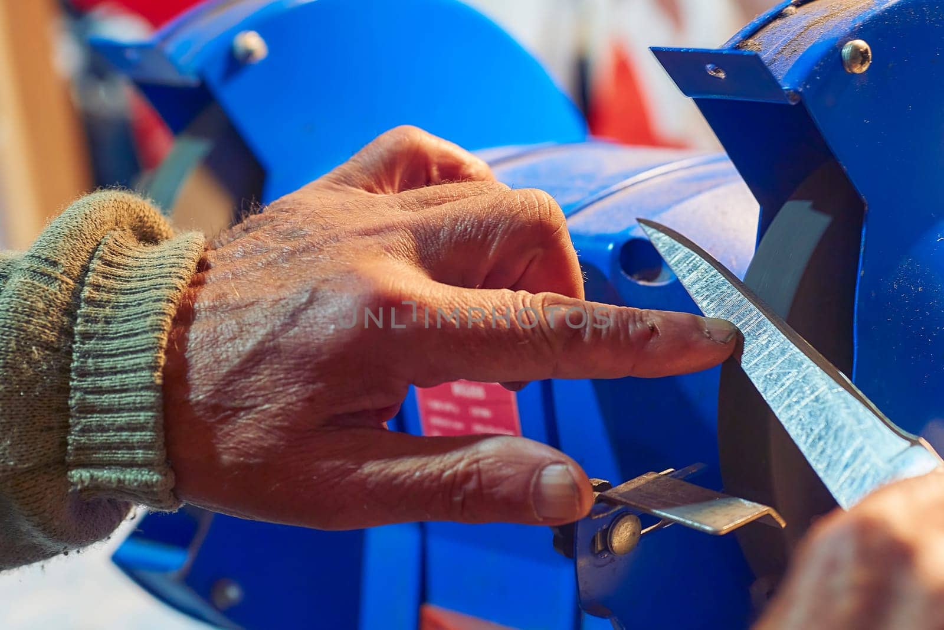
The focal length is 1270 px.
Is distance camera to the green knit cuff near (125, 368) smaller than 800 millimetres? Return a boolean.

true

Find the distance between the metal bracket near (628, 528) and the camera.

41.4 centimetres

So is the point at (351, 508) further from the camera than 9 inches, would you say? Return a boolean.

true

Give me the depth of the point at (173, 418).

39.8 centimetres

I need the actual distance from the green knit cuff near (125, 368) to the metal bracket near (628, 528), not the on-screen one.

16.9 centimetres

